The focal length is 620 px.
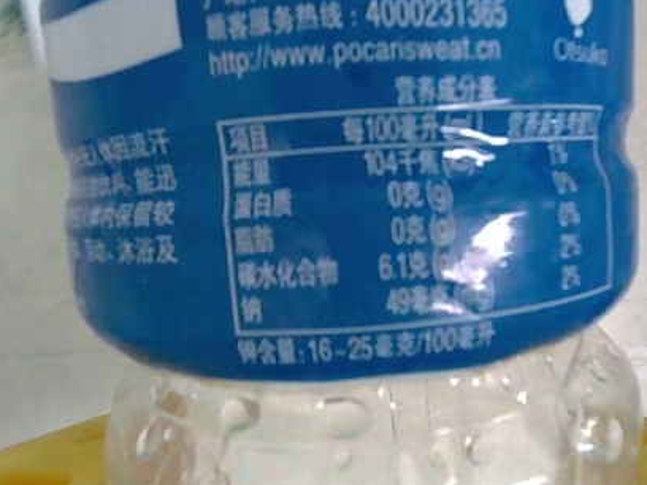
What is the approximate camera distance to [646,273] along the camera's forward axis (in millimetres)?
336

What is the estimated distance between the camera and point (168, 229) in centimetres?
5.6

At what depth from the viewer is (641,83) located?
38.7 cm

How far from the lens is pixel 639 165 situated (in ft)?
1.186

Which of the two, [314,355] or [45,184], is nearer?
[314,355]

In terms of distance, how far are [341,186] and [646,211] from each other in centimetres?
35.4

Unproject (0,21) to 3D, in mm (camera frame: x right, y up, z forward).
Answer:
(-121, 83, 237)

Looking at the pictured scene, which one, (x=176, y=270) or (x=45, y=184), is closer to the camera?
(x=176, y=270)

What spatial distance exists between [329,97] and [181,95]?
0.013 meters

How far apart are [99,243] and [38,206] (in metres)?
0.208

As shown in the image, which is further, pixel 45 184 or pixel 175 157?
pixel 45 184

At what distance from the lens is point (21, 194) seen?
0.813 ft

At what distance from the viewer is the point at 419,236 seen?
0.052 meters

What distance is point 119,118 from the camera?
57 millimetres

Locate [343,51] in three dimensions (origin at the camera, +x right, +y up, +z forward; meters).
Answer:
(0.002, 0.015, 0.049)

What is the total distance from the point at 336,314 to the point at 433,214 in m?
0.011

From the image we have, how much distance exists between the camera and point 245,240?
0.173ft

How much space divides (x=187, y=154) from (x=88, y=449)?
0.045 metres

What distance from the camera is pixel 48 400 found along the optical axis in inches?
9.06

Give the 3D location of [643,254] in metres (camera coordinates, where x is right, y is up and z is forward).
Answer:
(0.180, -0.007, 0.339)
